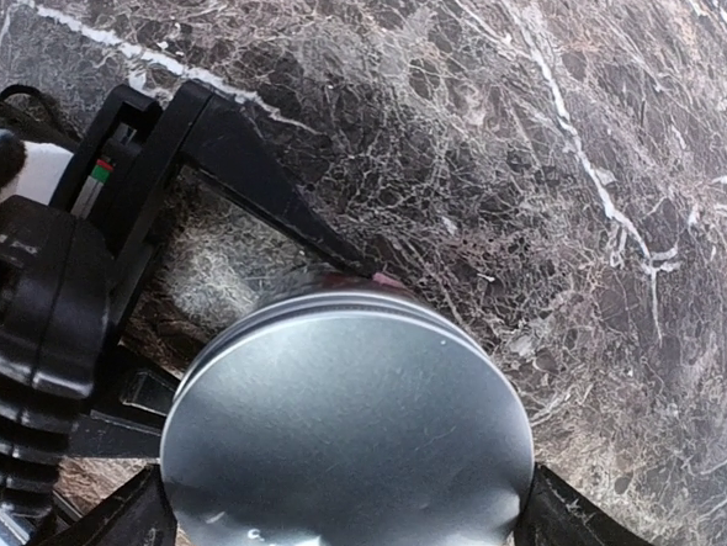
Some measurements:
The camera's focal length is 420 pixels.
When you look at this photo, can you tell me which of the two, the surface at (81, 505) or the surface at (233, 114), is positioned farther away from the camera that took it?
surface at (81, 505)

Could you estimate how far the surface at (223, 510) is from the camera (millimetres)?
81

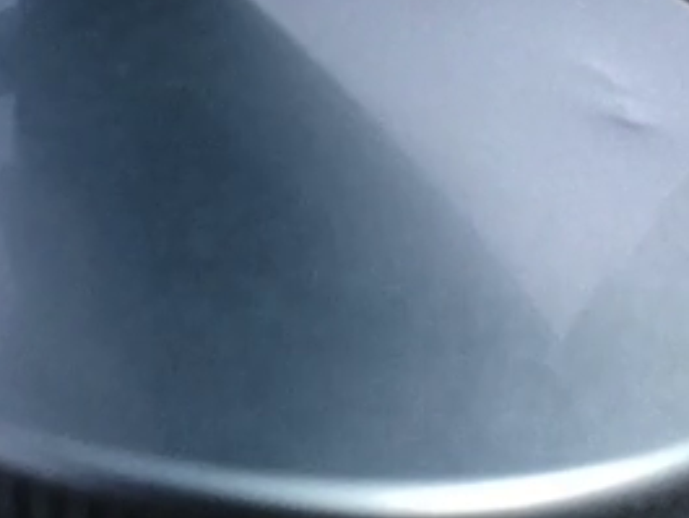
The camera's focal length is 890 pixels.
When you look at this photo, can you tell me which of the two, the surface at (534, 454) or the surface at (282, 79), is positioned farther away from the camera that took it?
surface at (282, 79)

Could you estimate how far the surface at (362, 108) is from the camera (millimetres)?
52

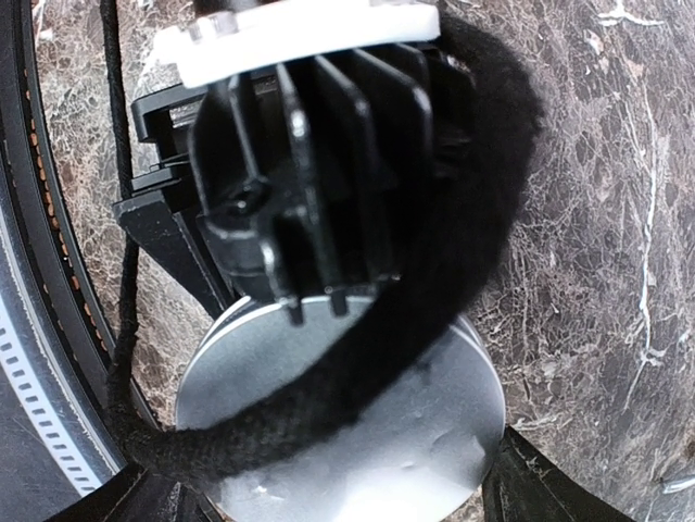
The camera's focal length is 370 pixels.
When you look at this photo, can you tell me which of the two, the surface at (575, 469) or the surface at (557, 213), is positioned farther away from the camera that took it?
surface at (575, 469)

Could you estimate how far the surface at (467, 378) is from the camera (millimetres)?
79

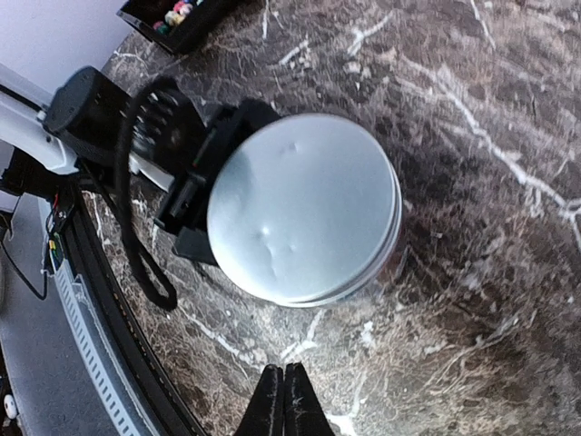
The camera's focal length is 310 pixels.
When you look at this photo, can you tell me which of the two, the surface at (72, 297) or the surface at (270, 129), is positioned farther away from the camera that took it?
surface at (72, 297)

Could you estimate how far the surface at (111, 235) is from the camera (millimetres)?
344

